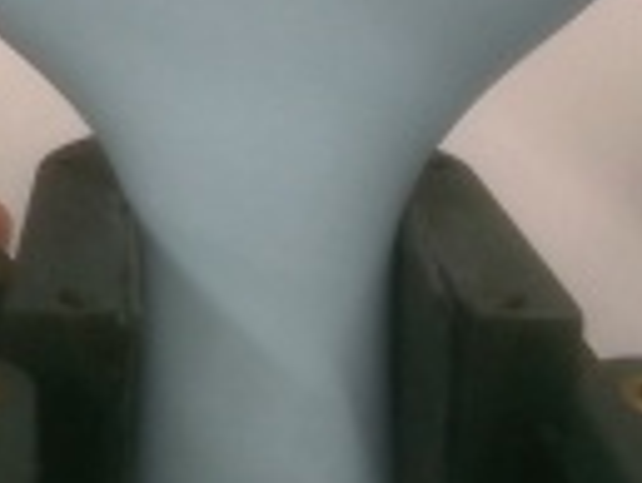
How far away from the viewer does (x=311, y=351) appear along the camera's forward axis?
0.09m

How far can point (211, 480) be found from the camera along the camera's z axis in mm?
85

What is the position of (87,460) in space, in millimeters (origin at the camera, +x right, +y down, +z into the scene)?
(-16, 15, 73)

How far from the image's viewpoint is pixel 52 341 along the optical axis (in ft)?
0.23

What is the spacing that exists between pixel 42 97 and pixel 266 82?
20.2 cm

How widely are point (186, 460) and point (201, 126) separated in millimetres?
26

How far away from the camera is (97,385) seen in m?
0.07

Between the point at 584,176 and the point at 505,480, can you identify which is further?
the point at 584,176

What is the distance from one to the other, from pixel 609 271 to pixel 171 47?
0.557ft

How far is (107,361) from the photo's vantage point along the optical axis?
7.3cm

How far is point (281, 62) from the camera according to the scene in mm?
81

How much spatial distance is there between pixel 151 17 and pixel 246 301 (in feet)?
0.08

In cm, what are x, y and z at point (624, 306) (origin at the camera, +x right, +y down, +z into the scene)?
(5.9, 1.2, 22.9)

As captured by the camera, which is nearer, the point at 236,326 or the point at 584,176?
the point at 236,326

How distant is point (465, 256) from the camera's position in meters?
0.08

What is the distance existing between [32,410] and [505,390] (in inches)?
1.24

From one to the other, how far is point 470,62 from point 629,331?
0.15m

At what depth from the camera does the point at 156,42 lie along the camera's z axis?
80 mm

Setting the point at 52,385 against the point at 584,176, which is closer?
the point at 52,385

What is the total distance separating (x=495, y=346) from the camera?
7.5 centimetres

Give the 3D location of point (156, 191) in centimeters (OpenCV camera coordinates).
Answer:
(-1.3, -0.4, 8.5)
